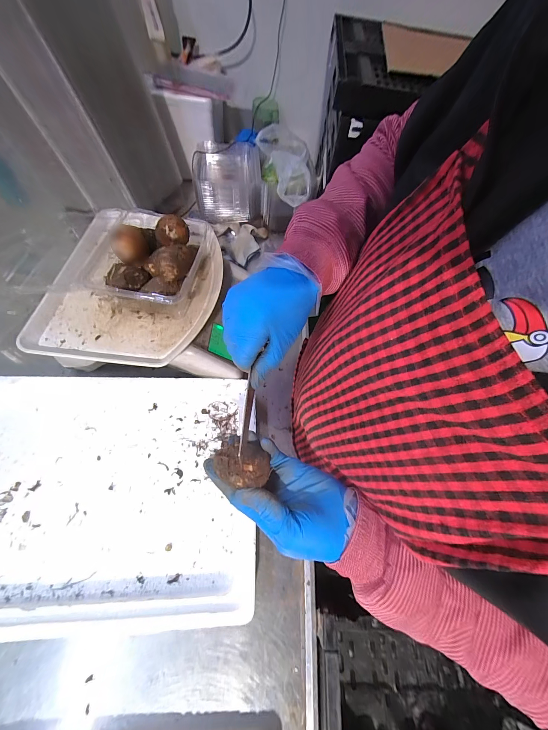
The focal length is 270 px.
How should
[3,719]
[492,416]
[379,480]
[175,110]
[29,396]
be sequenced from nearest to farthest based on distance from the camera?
1. [492,416]
2. [379,480]
3. [3,719]
4. [29,396]
5. [175,110]

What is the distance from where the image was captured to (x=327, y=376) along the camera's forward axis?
24.2cm

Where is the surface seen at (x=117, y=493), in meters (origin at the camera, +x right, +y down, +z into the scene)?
(-0.216, 0.177, 0.377)

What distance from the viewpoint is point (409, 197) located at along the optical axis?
194mm

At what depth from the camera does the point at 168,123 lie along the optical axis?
2.162ft

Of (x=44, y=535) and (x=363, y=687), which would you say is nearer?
(x=44, y=535)

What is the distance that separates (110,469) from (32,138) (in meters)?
0.673

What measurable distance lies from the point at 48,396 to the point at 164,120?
66.8 centimetres

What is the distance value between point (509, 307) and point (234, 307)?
192 mm

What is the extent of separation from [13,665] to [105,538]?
14.1 cm

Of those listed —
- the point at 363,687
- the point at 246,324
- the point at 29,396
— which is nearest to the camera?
the point at 246,324

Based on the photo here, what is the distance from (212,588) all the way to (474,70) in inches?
20.94

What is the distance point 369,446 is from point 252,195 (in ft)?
1.948

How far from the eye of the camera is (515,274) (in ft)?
0.455

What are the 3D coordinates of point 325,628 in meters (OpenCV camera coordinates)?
(0.061, 0.317, 0.328)

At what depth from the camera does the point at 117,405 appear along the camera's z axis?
43.4cm

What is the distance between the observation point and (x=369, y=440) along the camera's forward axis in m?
0.194

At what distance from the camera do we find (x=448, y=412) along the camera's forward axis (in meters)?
0.145

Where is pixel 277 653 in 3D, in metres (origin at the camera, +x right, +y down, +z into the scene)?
(0.004, 0.349, 0.331)

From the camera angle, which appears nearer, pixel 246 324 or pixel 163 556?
pixel 246 324

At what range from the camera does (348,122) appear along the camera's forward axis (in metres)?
0.488

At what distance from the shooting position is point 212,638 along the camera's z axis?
0.331 metres

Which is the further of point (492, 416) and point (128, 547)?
point (128, 547)
